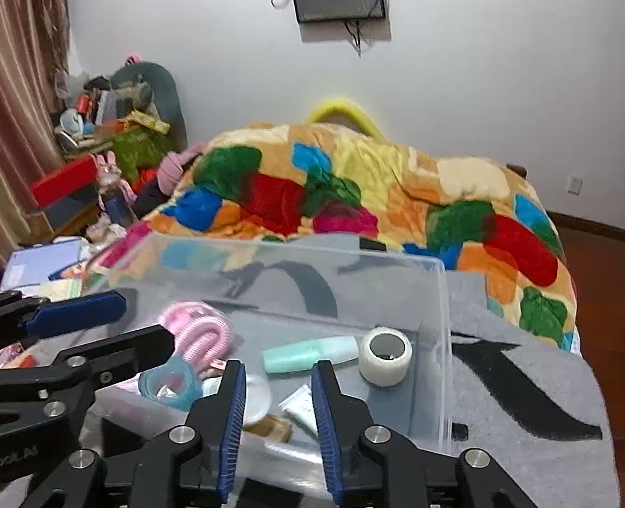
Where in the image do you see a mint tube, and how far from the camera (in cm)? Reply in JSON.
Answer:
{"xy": [307, 353], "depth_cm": 23.7}

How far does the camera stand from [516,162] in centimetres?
144.5

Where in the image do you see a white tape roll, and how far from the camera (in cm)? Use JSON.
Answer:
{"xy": [385, 356], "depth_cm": 23.0}

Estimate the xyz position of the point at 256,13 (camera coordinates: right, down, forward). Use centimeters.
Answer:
(-22.8, -120.8, 131.3)

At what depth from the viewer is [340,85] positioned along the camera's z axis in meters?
1.48

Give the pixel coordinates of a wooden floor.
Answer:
[619, 321]

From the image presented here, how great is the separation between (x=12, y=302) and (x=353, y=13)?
5.127 feet

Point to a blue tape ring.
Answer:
[166, 385]

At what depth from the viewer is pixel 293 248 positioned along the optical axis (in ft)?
0.83

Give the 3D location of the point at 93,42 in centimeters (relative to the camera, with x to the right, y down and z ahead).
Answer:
(-131.9, -142.6, 145.8)

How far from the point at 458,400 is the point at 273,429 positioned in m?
0.13

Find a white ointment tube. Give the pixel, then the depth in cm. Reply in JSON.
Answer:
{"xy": [299, 409], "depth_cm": 20.0}

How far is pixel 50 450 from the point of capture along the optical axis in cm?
5.8

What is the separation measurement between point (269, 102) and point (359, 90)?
0.47m

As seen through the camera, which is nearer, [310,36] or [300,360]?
[300,360]

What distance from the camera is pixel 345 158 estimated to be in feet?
2.56

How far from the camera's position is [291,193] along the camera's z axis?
2.331ft

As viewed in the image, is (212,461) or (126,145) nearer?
(212,461)

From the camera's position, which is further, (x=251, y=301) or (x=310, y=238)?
(x=310, y=238)

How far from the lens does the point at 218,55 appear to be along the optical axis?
1478 millimetres

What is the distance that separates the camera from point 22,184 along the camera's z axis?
123.6cm

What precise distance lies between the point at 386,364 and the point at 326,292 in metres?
0.08

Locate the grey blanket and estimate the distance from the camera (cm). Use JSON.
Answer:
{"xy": [522, 418], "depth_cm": 18.5}
